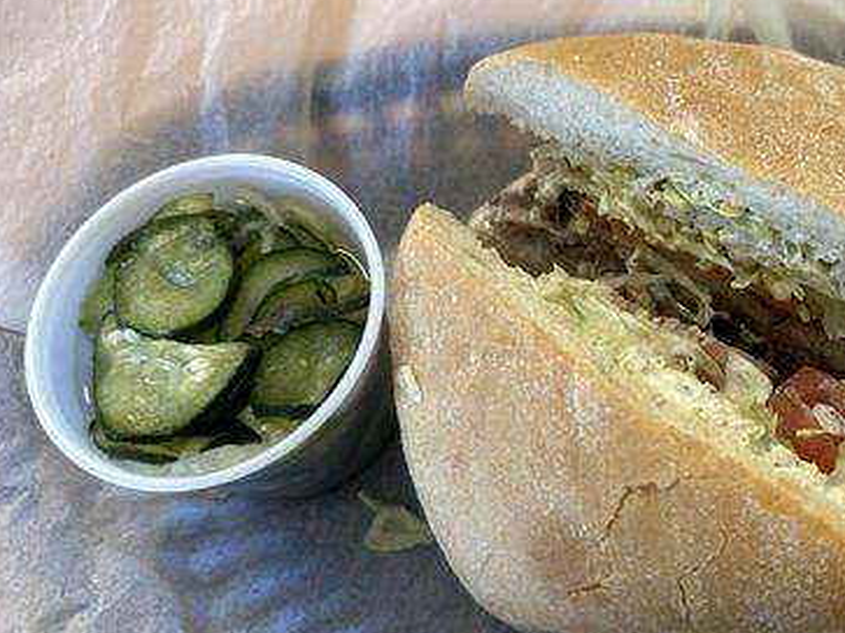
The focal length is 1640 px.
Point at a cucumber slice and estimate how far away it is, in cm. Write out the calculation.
Location: (164, 382)
Edges: (91, 385), (245, 380)
Size in the image = √((245 - 91)² + (385 - 380)²) = 154 px
Physical size ≈ 3.2 cm
Depth = focal length × physical size / size in the image = 1640 × 3.2 / 154 = 34.1 cm
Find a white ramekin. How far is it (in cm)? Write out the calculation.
Location: (268, 466)
Edges: (40, 289), (389, 396)
Size in the image = √((389 - 40)² + (396 - 289)²) = 365 px
Physical size ≈ 7.9 cm
Depth = focal length × physical size / size in the image = 1640 × 7.9 / 365 = 35.5 cm
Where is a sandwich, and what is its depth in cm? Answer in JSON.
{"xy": [699, 352], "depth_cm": 33.2}
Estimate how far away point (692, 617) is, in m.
0.307
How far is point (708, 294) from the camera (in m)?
0.354
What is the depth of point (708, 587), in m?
0.302
